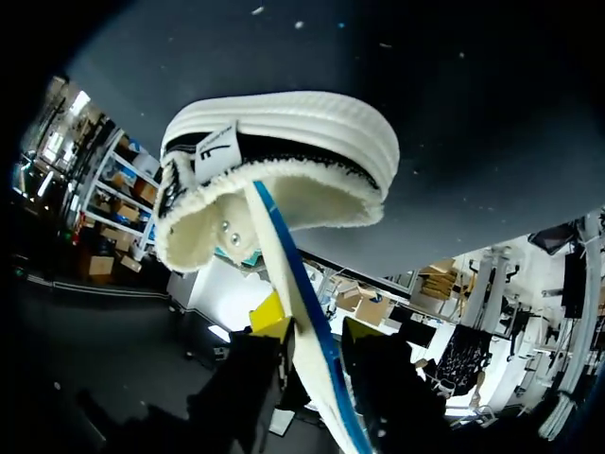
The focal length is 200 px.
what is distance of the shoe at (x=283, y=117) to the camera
8.8cm.
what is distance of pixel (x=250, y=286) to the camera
349.7cm.
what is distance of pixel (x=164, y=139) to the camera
14.0cm.
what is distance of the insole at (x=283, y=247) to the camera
9.4cm.
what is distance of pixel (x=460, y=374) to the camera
103.0cm.
